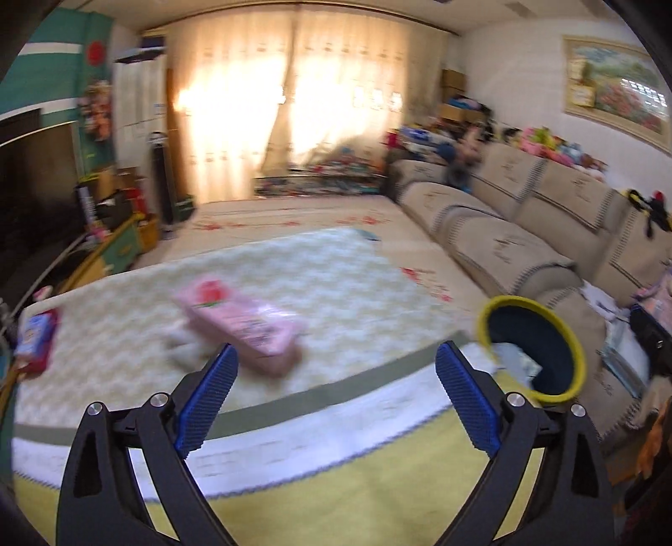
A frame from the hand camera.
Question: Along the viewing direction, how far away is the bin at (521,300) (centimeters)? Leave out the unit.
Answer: 38.9

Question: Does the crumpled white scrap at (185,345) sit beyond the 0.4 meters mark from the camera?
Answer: nope

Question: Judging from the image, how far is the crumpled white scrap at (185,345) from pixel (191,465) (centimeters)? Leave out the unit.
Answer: 12.8

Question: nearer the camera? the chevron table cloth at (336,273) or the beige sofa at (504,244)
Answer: chevron table cloth

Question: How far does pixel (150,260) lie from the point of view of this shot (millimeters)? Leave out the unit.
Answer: 1586

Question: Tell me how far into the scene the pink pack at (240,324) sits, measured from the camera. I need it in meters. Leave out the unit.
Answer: 0.215

